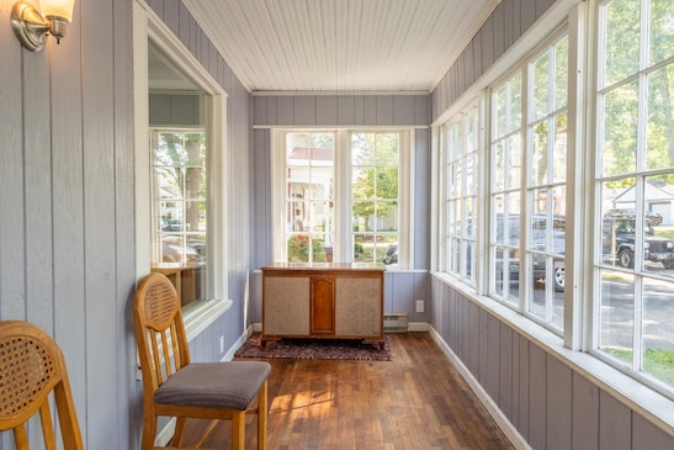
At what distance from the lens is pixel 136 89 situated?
197 centimetres

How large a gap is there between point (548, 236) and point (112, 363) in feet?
7.03

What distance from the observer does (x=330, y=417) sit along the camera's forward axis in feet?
8.44

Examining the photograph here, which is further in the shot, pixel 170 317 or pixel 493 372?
pixel 493 372

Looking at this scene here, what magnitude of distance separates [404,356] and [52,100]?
320cm

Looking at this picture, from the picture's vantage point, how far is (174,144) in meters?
2.69

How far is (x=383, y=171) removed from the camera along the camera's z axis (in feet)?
15.0

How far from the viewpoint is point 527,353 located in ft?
6.85

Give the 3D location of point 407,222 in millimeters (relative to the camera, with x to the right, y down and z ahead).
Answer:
(791, -26, 4540)

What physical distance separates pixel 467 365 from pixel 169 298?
2221 mm

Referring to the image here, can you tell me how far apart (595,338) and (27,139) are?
222 cm

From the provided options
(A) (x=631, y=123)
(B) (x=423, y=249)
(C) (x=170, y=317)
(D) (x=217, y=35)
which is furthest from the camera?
(B) (x=423, y=249)

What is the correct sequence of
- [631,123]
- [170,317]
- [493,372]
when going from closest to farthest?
1. [631,123]
2. [170,317]
3. [493,372]

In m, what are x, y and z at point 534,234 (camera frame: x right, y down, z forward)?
(1.11, 0.06, 2.25)

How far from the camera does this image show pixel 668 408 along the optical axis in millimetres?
1213

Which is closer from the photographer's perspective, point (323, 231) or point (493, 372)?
point (493, 372)

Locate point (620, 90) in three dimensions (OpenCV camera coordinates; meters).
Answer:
(1.09, -0.52, 1.54)

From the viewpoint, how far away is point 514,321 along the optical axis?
2.24m

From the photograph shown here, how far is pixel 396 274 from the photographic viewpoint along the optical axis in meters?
4.48

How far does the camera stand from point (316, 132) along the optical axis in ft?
15.2

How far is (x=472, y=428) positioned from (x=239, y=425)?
1.42 meters

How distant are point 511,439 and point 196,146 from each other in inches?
110

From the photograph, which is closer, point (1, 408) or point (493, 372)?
point (1, 408)
